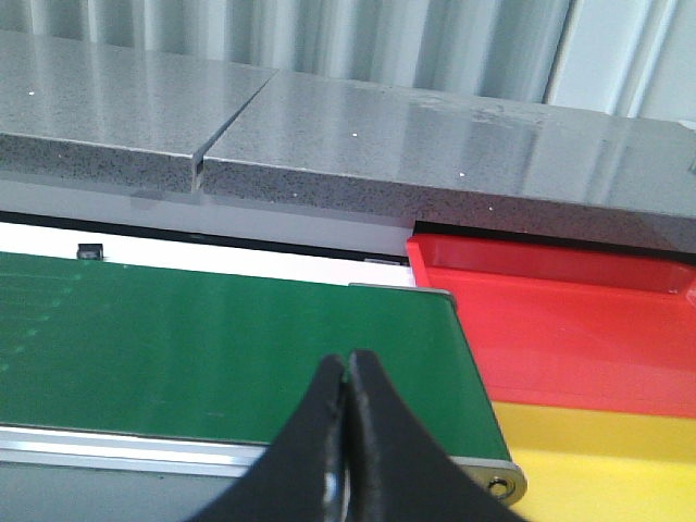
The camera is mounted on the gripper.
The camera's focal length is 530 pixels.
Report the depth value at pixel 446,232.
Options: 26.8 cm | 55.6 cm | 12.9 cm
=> 55.6 cm
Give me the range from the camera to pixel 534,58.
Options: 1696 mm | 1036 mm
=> 1036 mm
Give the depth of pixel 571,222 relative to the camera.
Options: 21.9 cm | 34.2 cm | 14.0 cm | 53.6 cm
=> 53.6 cm
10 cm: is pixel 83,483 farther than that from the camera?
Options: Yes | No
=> Yes
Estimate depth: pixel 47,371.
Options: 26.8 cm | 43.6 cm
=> 26.8 cm
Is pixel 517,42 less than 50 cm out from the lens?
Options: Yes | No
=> No
